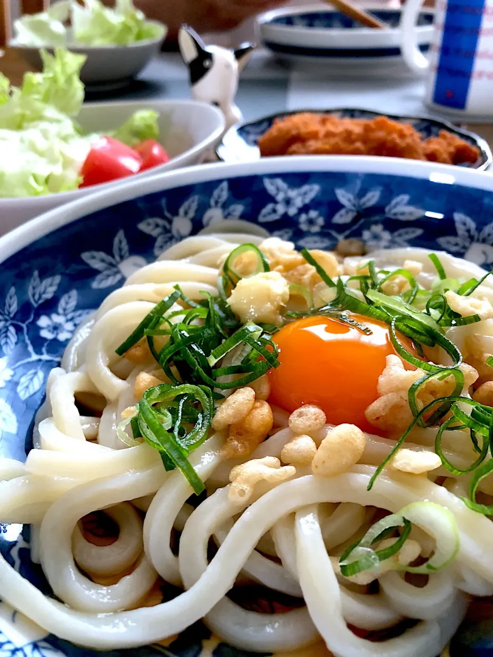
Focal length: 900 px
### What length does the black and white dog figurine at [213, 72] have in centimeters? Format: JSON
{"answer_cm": 7.3}

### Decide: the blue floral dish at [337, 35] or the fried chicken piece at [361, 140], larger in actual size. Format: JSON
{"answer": "blue floral dish"}

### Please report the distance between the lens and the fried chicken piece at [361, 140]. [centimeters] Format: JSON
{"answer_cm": 50.3}

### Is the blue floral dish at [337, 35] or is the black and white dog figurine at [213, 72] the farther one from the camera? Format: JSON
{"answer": "blue floral dish"}

